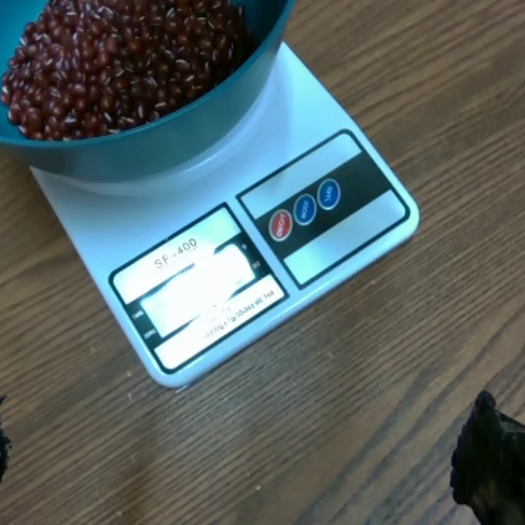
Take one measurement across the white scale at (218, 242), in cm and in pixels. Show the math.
Actual size ≈ 15.2 cm
Edge pixels: (98, 284), (361, 130)
Size in the image = √((361 - 98)² + (284 - 130)²) = 305 px
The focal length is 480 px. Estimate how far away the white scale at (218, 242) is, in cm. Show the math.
Depth = focal length · actual size / size in the image = 480 · 15.2 / 305 = 23.9 cm
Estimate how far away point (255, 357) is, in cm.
23.2
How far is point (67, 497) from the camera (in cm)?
21.8
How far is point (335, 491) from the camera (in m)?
0.21
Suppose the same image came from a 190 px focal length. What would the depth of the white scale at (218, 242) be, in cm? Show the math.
Depth = focal length · actual size / size in the image = 190 · 15.2 / 305 = 9.5 cm
